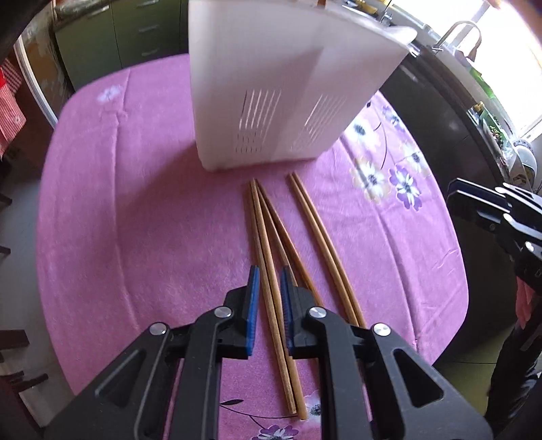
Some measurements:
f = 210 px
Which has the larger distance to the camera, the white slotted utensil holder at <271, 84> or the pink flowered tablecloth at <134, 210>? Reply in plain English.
The pink flowered tablecloth is further away.
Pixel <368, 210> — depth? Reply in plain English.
Close to 22.0 cm.
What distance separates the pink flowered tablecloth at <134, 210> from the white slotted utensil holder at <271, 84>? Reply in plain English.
That's roughly 15.5 cm.
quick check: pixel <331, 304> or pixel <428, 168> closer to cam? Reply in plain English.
Pixel <331, 304> is nearer the lens.
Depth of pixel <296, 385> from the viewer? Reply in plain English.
It's about 14.5 cm away.
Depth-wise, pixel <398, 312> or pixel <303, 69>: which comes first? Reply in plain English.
Pixel <303, 69>.
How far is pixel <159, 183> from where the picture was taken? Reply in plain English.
It's 17.6 cm away.
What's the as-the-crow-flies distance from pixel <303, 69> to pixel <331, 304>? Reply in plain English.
Straight line: 18.9 cm.
